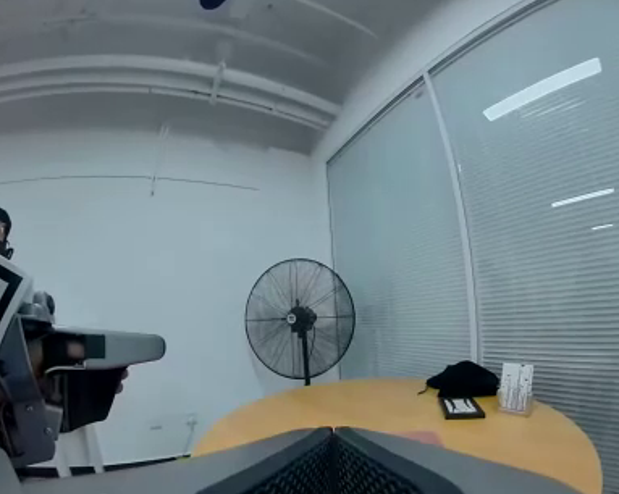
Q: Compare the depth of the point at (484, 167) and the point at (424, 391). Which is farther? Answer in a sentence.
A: The point at (484, 167) is further.
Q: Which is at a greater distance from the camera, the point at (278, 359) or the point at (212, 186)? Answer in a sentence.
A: I think the point at (212, 186).
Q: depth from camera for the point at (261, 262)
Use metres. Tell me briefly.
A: 1.84 meters.
